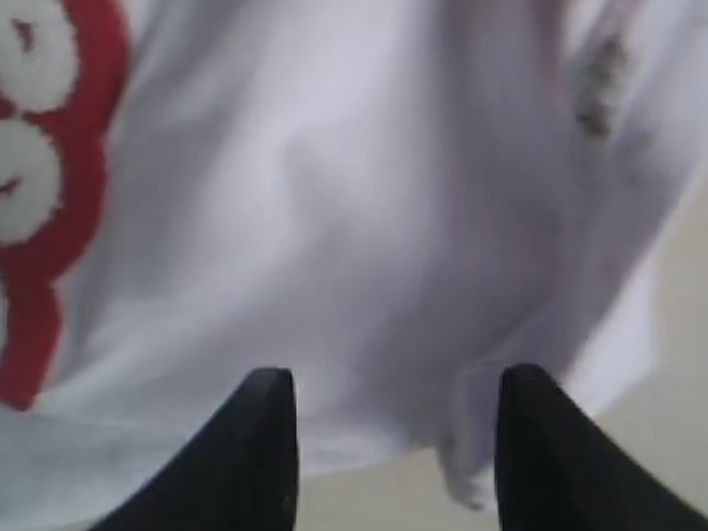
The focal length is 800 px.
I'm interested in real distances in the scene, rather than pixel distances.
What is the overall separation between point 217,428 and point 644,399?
12.4 cm

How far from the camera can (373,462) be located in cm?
20.4

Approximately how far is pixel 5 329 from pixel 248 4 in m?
0.107

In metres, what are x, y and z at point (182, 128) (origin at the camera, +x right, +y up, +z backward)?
(-0.040, 0.032, -0.188)

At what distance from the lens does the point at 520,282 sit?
7.25 inches

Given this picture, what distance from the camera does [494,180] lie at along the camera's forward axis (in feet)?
0.591

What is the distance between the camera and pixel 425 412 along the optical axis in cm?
19.8

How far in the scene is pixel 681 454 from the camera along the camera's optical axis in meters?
0.189

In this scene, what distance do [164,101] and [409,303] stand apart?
0.076 metres

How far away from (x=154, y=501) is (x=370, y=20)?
0.124m

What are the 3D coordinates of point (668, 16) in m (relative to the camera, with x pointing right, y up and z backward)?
(0.065, 0.051, -0.160)

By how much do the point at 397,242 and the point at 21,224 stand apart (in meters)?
0.097

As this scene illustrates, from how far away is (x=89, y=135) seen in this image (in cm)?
20.0

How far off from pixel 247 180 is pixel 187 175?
15mm

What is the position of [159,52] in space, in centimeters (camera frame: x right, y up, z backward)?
(-4.7, 5.1, -19.1)

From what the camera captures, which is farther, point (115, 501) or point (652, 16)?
point (115, 501)

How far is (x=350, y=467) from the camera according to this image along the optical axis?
0.675 feet

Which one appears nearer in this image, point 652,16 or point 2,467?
point 652,16

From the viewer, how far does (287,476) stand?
111 millimetres

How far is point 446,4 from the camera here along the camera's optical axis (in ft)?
0.572
